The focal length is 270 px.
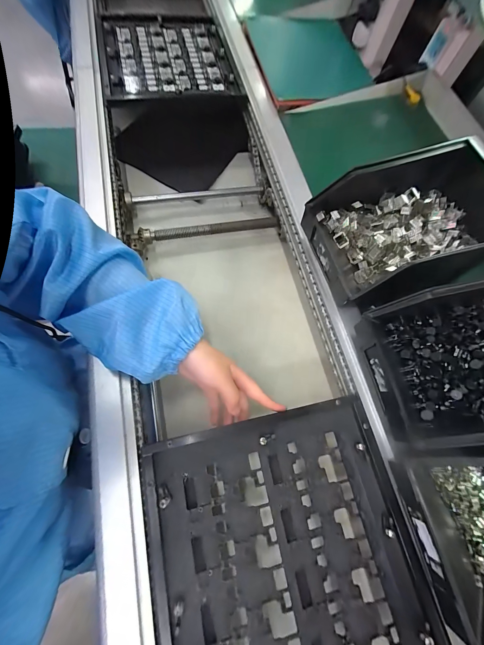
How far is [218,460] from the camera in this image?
31.4cm

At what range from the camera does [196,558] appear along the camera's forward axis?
10.97 inches

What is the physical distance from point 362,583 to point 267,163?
0.634 metres

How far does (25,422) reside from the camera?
0.759 ft

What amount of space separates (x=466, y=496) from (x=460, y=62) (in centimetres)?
78.2

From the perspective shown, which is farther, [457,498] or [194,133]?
[194,133]

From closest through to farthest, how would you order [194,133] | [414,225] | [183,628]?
1. [183,628]
2. [414,225]
3. [194,133]

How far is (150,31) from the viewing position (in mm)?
608

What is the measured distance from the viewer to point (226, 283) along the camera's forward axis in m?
0.536

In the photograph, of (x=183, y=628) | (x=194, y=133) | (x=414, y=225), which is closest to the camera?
(x=183, y=628)

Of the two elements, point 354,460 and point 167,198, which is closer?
point 354,460

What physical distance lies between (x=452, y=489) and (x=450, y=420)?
0.080m

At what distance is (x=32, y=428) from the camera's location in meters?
0.237

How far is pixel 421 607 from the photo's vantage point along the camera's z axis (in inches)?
10.75

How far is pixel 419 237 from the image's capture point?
393 mm

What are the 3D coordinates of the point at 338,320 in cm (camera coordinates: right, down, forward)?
(13.7, -0.3, 38.2)

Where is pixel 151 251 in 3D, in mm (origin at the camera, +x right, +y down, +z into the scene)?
(-178, -139, 531)

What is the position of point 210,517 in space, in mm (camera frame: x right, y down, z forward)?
(-35, 212, 292)

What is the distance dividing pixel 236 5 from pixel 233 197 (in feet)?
1.941

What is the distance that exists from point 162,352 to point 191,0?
1.106 m

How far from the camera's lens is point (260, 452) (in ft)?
1.047

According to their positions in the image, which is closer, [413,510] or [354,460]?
[413,510]

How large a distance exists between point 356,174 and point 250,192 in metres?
0.293
